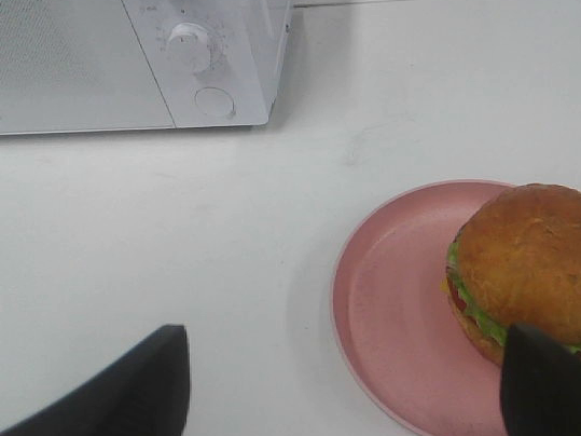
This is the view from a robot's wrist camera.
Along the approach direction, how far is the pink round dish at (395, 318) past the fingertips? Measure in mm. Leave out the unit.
235
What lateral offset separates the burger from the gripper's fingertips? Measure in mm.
115 to the right
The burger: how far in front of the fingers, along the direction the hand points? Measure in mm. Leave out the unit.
169
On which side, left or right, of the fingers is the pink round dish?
right
